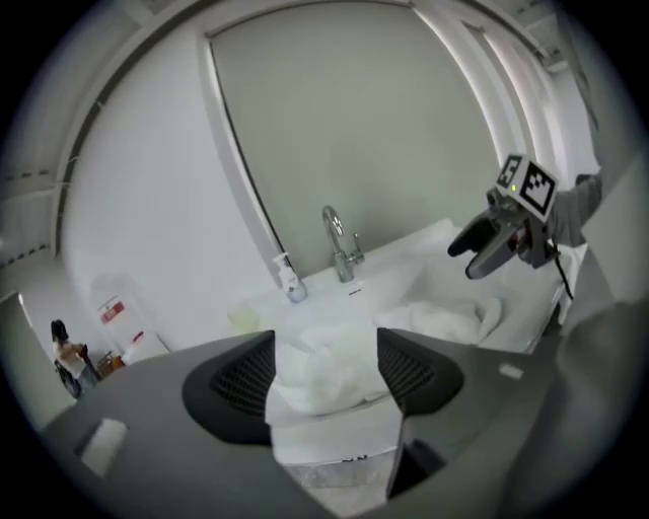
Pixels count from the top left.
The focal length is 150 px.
what's the real distance the towels at (325,374) to the spot at (310,322)
In millimetres, please. No need to be exact. Number only.
156
Range to the towels at (325,374)? In millimetres, please. No need to be exact. Number only.
326
Tell me the distance from the viewpoint to the spot at (435,341). In millimetres, please. No need to be exact. Number only.
57
Based on this photo, what's the distance between the spot at (378,180) and the spot at (348,186)? In millimetres, please. No need to be exact. Number only.
138
Which is nearer to us in this shot, the spot at (348,186) or the spot at (409,294)?
spot at (409,294)
